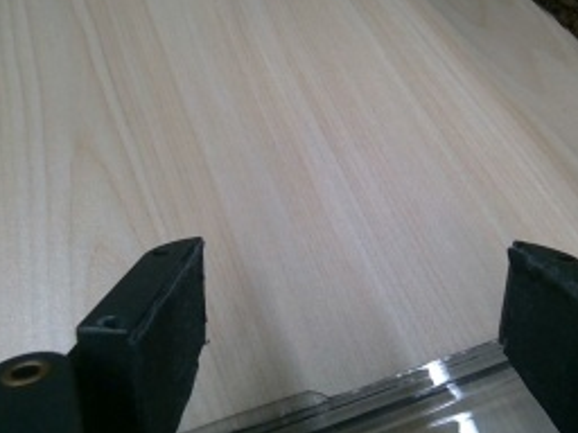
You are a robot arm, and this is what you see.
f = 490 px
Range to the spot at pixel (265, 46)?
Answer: ~7.8 in
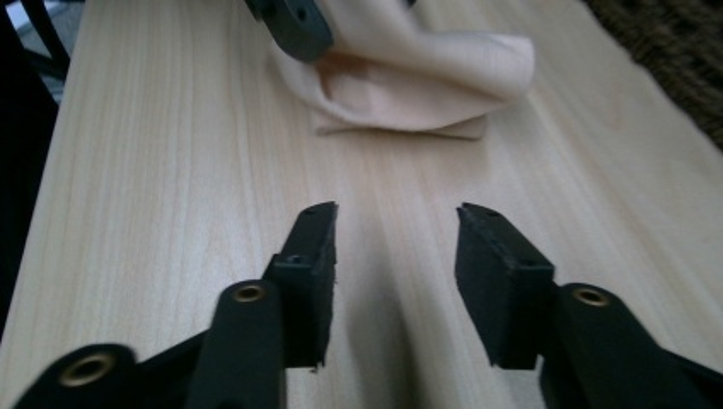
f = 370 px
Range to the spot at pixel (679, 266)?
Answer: ~4.9 in
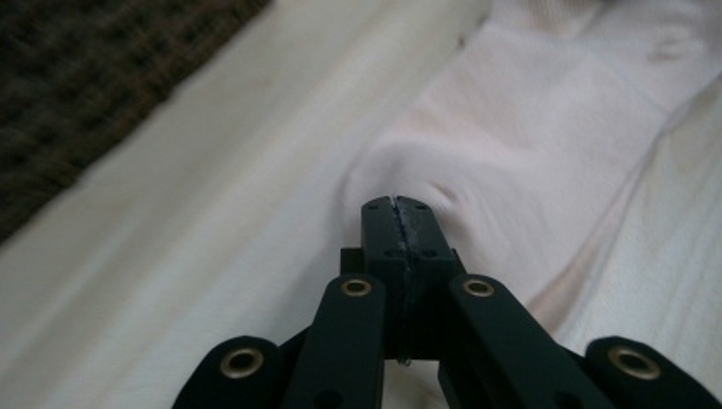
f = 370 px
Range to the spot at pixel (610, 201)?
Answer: ~5.4 in
